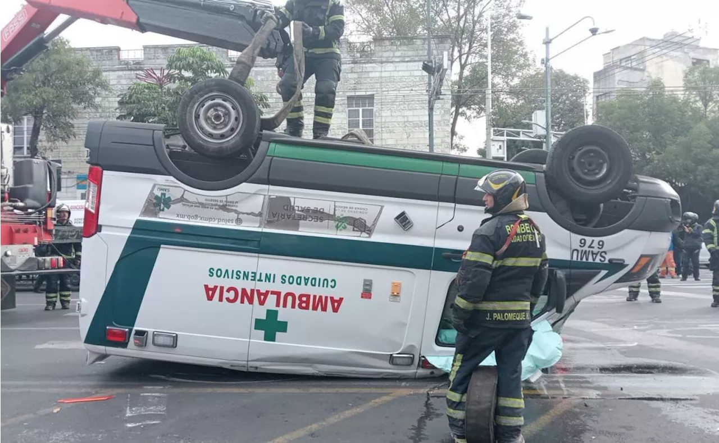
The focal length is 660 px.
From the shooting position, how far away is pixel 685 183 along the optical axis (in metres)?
32.2

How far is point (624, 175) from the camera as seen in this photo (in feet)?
17.0

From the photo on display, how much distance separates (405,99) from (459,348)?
21981 millimetres

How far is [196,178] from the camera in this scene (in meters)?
5.36

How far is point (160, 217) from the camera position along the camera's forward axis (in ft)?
17.3

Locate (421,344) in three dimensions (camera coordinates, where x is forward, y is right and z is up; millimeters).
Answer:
(5344, 495, -989)

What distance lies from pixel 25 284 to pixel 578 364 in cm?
1435

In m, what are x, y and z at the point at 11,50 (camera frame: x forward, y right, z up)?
(9.44, -4.94, 2.43)

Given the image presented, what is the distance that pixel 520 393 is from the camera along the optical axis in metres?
4.22

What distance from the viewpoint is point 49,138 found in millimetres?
24766

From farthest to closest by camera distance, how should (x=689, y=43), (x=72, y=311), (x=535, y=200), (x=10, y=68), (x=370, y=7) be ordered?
(x=689, y=43) > (x=370, y=7) > (x=72, y=311) > (x=10, y=68) > (x=535, y=200)

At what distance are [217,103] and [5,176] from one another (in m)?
7.13

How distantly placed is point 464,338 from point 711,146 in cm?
3145

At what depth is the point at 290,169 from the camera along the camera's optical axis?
5.24 meters

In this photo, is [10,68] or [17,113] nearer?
[10,68]

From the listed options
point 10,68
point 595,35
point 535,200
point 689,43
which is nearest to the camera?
point 535,200

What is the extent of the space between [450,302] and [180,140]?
2.60m

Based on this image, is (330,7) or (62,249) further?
(62,249)

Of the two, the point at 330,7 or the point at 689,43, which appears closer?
the point at 330,7

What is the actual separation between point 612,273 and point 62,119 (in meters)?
22.9

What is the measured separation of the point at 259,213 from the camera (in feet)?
17.2

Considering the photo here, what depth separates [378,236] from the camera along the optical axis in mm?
5211

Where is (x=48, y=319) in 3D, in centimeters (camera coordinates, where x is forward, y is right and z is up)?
(1046, -489, -154)
